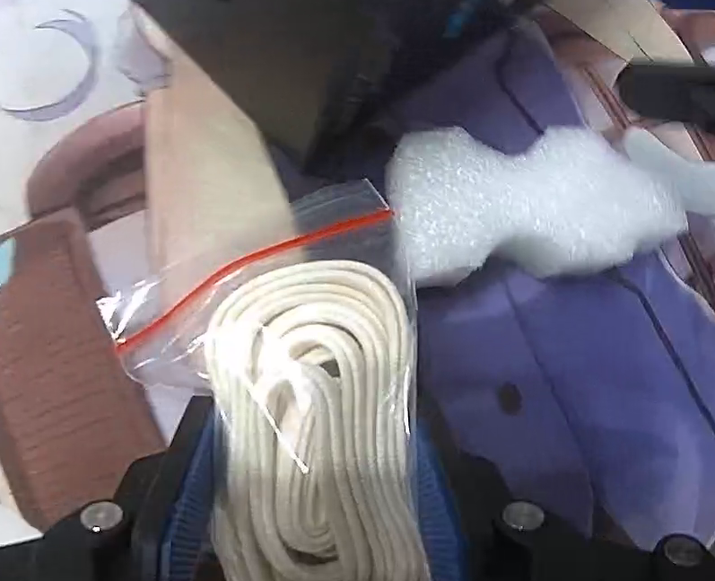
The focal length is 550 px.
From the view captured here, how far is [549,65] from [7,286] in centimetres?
18.7

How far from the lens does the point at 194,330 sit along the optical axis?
0.128 m

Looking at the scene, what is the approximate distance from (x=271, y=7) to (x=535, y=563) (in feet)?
0.369

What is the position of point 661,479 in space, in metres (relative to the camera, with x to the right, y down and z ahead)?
(0.097, 0.060, 0.148)

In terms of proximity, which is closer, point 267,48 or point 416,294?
point 267,48

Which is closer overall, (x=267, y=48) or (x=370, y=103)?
(x=267, y=48)

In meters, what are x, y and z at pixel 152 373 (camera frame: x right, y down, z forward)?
(-0.049, 0.020, 0.125)

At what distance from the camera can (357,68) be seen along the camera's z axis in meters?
0.112

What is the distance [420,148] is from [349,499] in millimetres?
90

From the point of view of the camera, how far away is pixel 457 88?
0.544 feet

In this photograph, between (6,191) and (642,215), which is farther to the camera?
(642,215)

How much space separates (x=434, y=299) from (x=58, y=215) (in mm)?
103

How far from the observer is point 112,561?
6.7cm

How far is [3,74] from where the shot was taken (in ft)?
0.446

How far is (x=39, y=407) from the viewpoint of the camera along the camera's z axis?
0.118 m

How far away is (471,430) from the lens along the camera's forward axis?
140 mm

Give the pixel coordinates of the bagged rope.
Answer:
(318, 434)

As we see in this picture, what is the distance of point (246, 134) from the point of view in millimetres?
147
